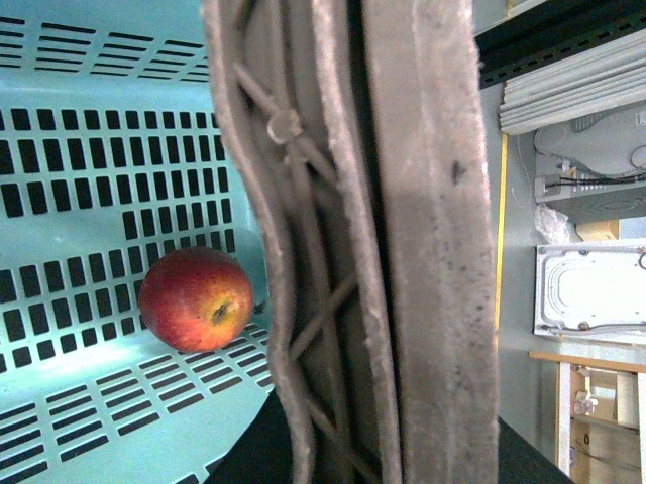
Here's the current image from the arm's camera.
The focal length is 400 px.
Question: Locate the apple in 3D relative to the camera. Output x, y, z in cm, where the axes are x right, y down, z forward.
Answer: [-7.8, 3.0, 24.8]

